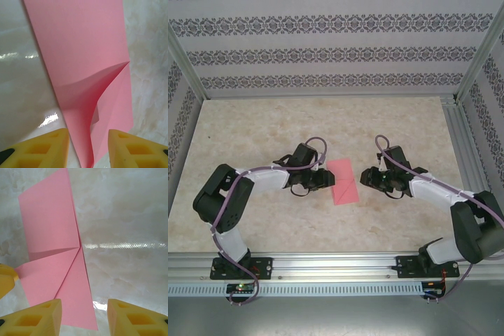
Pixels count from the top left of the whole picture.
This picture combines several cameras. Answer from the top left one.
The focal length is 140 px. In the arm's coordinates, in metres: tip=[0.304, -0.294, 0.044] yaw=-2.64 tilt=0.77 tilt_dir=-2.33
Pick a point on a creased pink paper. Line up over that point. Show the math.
Creased pink paper: at (83, 52)
Going straight down, the gripper lands at: (64, 119)
Gap right in the image ≈ 0.020 m
Gap up in the image ≈ 0.054 m
Image right, in the arm's axes = (cos(yaw), sin(yaw)) = (cos(-2.64), sin(-2.64)) = (-0.877, -0.481)
Image up, in the arm's axes = (-sin(yaw), cos(yaw)) = (0.481, -0.877)
Move = gap right × image right + gap up × image up = 0.020 × (-0.877, -0.481) + 0.054 × (0.481, -0.877) = (0.008, -0.057) m
Goal = tip + move = (0.304, -0.294) + (0.008, -0.057) = (0.312, -0.351) m
Distance to move = √(0.008² + (-0.057)²) = 0.058 m
Lined up to begin with (within 0.02 m)? 0.058 ≥ 0.02, so no
